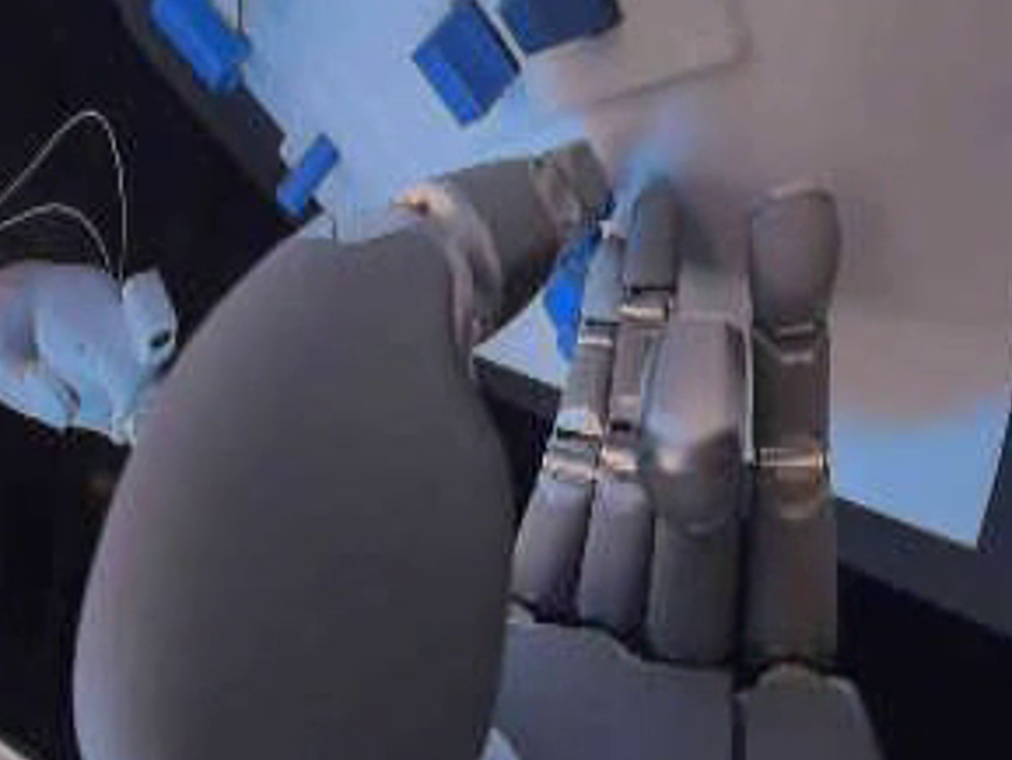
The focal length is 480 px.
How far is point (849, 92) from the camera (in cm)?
6.9
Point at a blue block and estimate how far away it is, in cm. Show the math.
Location: (463, 61)
Edges: (440, 22), (494, 100)
Span in pixels = sqrt((494 - 440)^2 + (100 - 22)^2) = 95 px
Physical span ≈ 2.0 cm
Distance from the camera = focal length * physical span / span in pixels = 480 * 2.0 / 95 = 10.1 cm
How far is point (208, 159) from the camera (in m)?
0.622
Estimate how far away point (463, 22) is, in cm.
10.8
